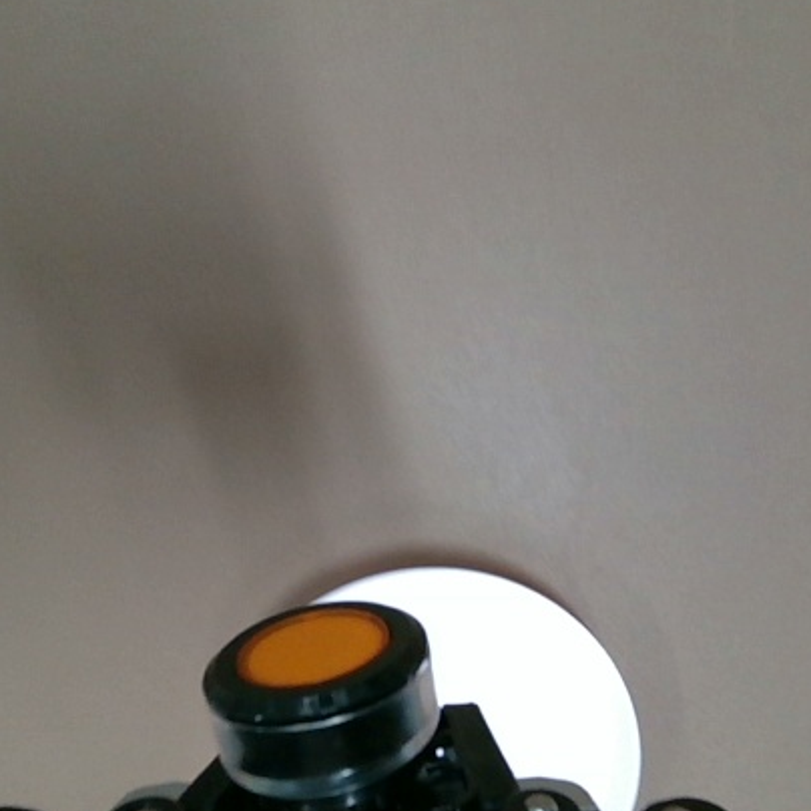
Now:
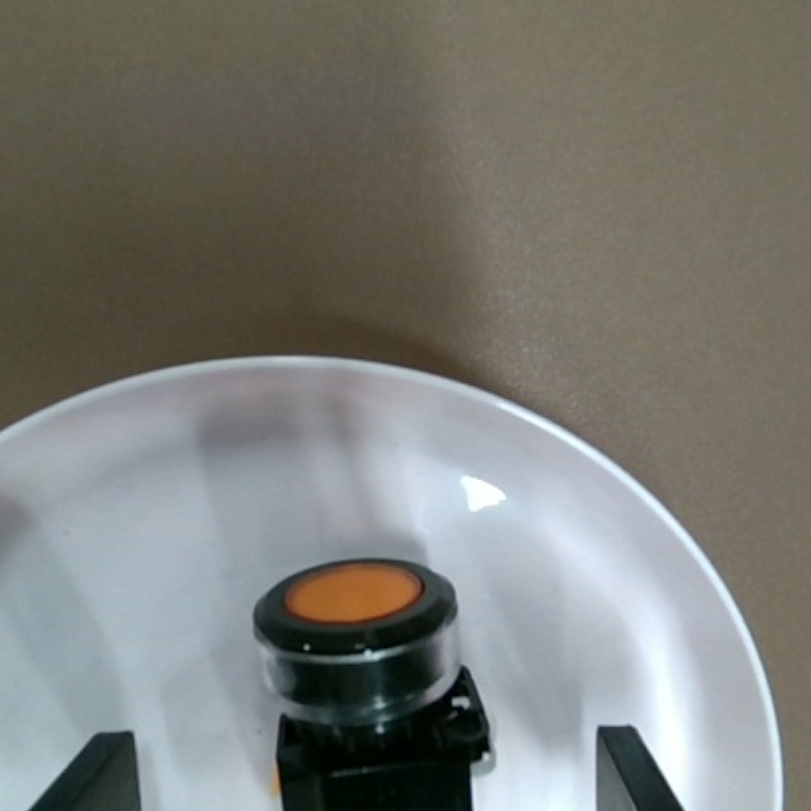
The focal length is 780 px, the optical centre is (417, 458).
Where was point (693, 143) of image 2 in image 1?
[603, 474]
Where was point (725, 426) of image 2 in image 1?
[620, 590]
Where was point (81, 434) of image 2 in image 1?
[353, 595]
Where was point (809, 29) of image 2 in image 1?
[652, 428]
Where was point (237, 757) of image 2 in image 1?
hidden
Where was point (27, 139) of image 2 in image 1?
[333, 477]
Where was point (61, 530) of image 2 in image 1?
hidden
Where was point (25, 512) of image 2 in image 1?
hidden
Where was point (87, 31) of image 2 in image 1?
[359, 437]
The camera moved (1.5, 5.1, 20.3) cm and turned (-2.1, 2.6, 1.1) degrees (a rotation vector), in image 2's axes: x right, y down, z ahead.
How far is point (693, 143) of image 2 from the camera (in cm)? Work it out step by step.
Same point in image 1: (603, 474)
Lens distortion: small
Corrected for the turn = (603, 474) rotated by (2.1, -2.6, -1.1) degrees = (566, 442)
Parallax in y = 442 - 143 = 299 px
Pixels from centre = 442 - 458 = -16 px
Depth = (focal length * move down - pixels from centre * move ahead) / parallax = (780 * 5.1 - (-16) * 20.3) / 299 = (3978 - (-324.8)) / 299 = 4302.8 / 299 = 14.4 cm
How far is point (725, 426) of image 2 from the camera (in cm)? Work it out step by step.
Same point in image 1: (620, 590)
Lens distortion: small
Corrected for the turn = (620, 590) rotated by (2.1, -2.6, -1.1) degrees = (584, 556)
Parallax in x = 584 - 725 = -141 px
Pixels from centre = 584 - 417 = 167 px
Depth = (focal length * move right - pixels from centre * move ahead) / parallax = (780 * 1.5 - 167 * 20.3) / (-141) = (1170 - 3390.1) / (-141) = -2220.1 / (-141) = 15.7 cm
